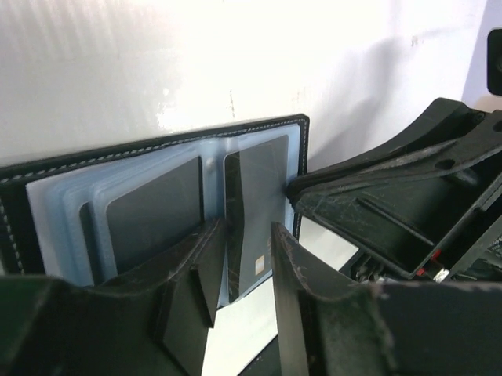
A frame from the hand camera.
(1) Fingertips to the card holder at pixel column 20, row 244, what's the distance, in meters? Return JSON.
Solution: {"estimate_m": 0.088}
